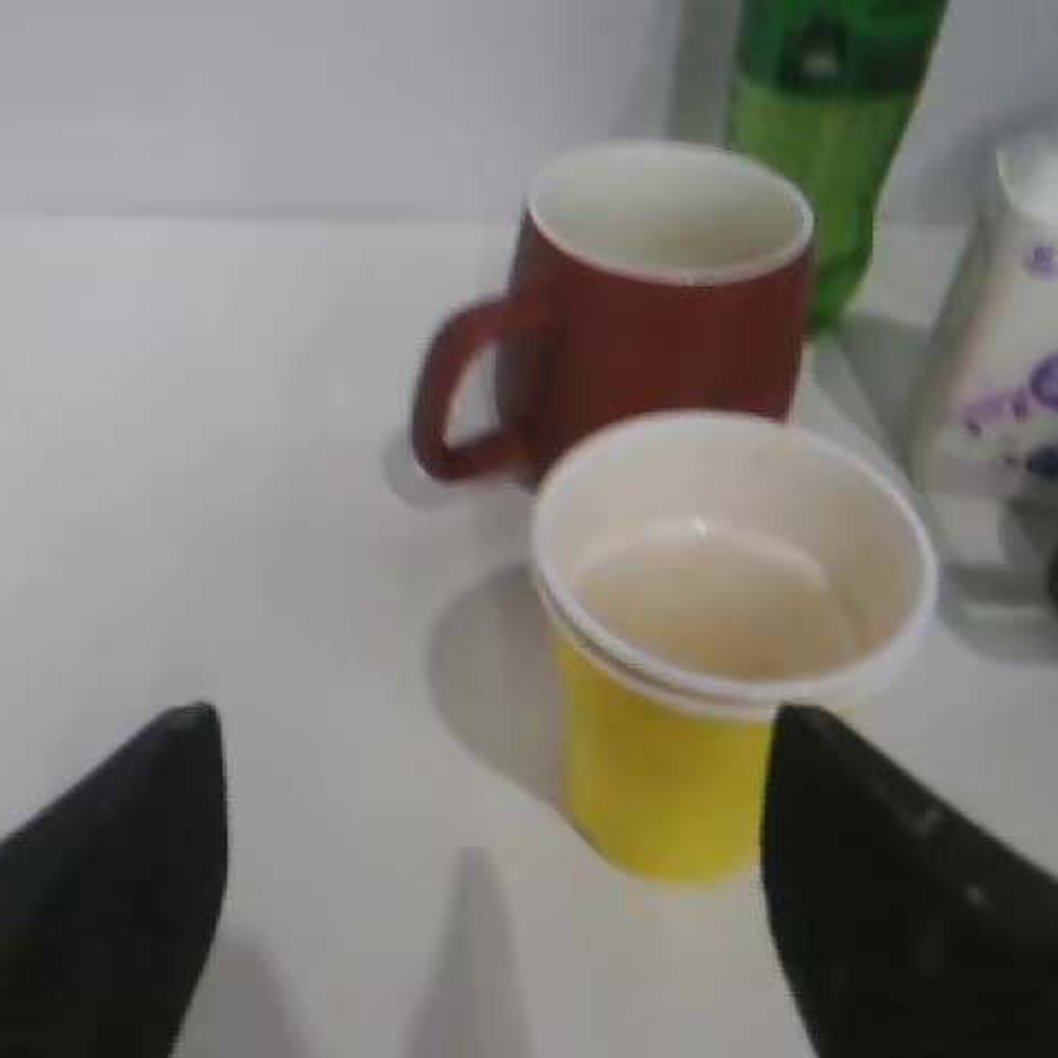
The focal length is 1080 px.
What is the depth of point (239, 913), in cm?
22.6
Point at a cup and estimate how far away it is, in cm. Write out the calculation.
Position in the image: (583, 329)
Edges: (463, 310), (805, 310)
Apparent size = 805 − 463 = 342 px
Actual size ≈ 8.8 cm
Distance = focal length × actual size / apparent size = 1080 × 8.8 / 342 = 27.8 cm
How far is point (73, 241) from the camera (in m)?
0.435
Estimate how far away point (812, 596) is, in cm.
21.5
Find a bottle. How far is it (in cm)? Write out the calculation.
Position in the image: (827, 78)
Edges: (729, 120), (887, 168)
Apparent size = √((887 − 729)² + (168 − 120)²) = 165 px
Actual size ≈ 5.1 cm
Distance = focal length × actual size / apparent size = 1080 × 5.1 / 165 = 33.4 cm
